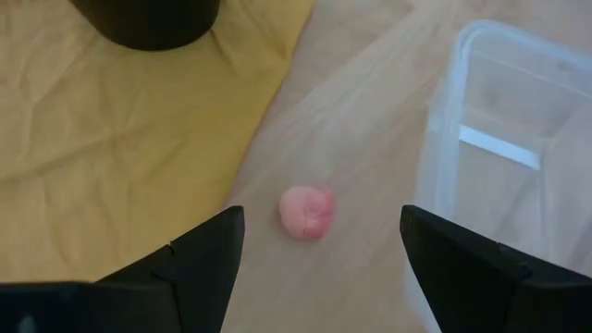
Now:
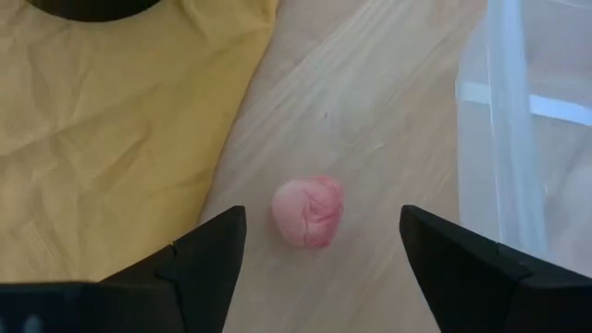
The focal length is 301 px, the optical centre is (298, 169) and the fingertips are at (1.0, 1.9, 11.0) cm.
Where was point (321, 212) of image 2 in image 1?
[317, 211]
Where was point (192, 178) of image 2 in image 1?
[218, 177]
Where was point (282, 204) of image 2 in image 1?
[287, 203]
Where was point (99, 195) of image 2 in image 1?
[145, 187]
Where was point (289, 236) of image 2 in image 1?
[291, 228]
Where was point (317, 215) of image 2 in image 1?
[314, 213]
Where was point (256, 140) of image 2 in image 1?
[270, 152]
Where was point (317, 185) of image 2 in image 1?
[315, 190]
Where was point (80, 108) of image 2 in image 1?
[133, 119]
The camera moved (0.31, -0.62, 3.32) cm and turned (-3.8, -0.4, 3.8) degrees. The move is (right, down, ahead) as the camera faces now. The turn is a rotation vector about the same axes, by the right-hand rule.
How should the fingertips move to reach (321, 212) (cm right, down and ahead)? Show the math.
Same point in image 1: (317, 211)
Lens distortion: small
Without the rotation = (317, 211) rotated by (3.8, 0.4, -3.8) degrees = (321, 189)
Shift in y = 189 - 212 = -23 px
Pixels from centre = 189 - 169 = 20 px
Depth = (focal length · move down - pixels from centre · move ahead) / shift = (301 · (-0.62) - 20 · 3.32) / (-23) = (-186.62 - 66.4) / (-23) = -253.02 / (-23) = 11.0 cm
Right of the camera = (x - centre x) · depth / focal length = (321 - 298) · 11.0 / 301 = 0.8 cm
Down from the camera = (y - centre y) · depth / focal length = (212 - 169) · 11.0 / 301 = 1.6 cm
From the fingertips = (right, down, depth) - fingertips = (0.8, 1.6, 11.0) - (1.0, 1.9, 11.0) = (-0.2, -0.3, 0.0) cm
Between the fingers? yes
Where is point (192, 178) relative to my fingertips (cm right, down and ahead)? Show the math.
Same point in image 1: (218, 177)
Lens distortion: small
Without the rotation = (218, 177) rotated by (3.8, 0.4, -3.8) degrees = (220, 162)
Shift in x = 220 - 192 = 28 px
Pixels from centre = 220 - 298 = -78 px
Depth = (focal length · move right - pixels from centre · move ahead) / shift = (301 · 0.31 - (-78) · 3.32) / 28 = (93.31 - (-258.96)) / 28 = 352.27 / 28 = 12.6 cm
Right of the camera = (x - centre x) · depth / focal length = (192 - 298) · 12.6 / 301 = -4.4 cm
Down from the camera = (y - centre y) · depth / focal length = (178 - 169) · 12.6 / 301 = 0.4 cm
From the fingertips = (right, down, depth) - fingertips = (-4.4, 0.4, 12.6) - (1.0, 1.9, 11.0) = (-5.4, -1.5, 1.6) cm
Between the fingers? no
